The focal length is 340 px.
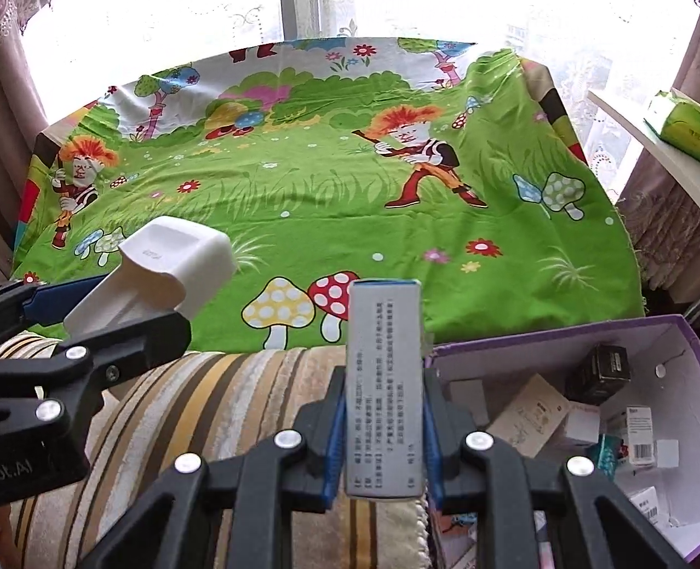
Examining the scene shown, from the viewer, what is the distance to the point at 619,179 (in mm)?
719

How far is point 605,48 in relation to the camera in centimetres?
44.5

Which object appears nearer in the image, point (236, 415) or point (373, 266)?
point (236, 415)

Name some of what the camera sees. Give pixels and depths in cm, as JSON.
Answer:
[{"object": "striped cushion", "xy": [216, 402], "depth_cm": 15.8}]

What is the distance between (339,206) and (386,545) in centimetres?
32.7

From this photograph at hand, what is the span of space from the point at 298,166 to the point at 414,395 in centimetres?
40.4

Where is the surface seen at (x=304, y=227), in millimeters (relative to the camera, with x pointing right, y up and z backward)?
(-49, 60, -353)

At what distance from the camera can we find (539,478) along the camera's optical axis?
0.202 ft

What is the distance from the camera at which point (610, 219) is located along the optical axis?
0.29 meters

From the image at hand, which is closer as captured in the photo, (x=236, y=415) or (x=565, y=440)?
(x=236, y=415)

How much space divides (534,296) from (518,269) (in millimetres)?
33

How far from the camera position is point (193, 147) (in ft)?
1.75

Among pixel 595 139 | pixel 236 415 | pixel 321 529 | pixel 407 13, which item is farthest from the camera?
pixel 595 139

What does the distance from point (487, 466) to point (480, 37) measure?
0.77 meters

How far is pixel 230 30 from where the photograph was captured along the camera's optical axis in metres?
0.55

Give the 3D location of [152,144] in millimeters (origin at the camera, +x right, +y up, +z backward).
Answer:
(-392, 269, -536)

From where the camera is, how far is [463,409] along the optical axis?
92mm

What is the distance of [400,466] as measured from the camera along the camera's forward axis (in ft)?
0.29
